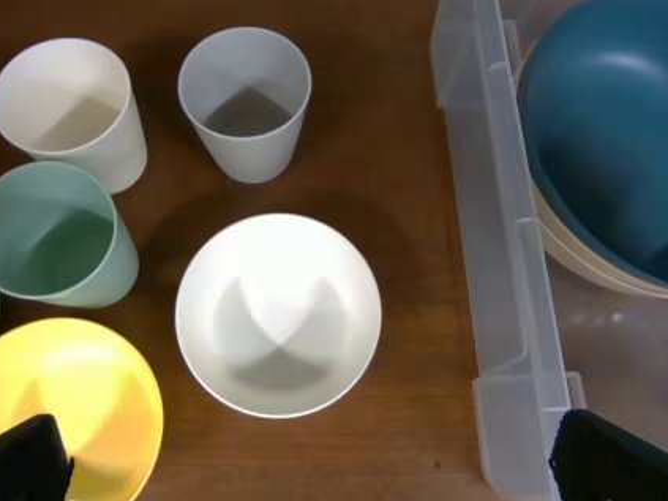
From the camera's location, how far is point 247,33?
310 millimetres

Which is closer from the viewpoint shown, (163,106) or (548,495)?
(548,495)

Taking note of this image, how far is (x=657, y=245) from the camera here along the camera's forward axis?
1.195 ft

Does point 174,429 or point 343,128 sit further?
point 343,128

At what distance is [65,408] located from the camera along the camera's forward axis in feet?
1.02

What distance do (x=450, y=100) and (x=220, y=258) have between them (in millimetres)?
204

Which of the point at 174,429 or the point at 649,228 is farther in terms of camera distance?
the point at 649,228

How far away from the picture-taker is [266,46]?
1.041 feet

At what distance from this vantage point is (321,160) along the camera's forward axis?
1.247 ft

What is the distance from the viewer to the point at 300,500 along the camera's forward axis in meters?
0.31

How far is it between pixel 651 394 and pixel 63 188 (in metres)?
0.40

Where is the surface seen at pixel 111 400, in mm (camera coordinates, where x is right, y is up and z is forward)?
(-140, -94, 314)

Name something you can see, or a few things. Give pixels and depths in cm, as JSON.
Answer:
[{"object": "green cup", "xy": [48, 234], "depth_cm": 32.3}, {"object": "grey cup", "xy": [243, 100], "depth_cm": 36.4}, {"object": "yellow bowl", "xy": [81, 376], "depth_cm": 31.7}, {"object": "white cup", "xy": [62, 108], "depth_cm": 33.2}, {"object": "container", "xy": [504, 291], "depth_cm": 25.8}, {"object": "white bowl", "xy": [277, 313], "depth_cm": 34.2}]

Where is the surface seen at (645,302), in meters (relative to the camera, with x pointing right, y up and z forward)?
(0.218, -0.037, 0.365)

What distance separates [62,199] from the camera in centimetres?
30.5

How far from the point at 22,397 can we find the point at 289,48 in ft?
0.88

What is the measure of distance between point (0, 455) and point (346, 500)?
0.896 feet

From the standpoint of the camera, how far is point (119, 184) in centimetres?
34.4
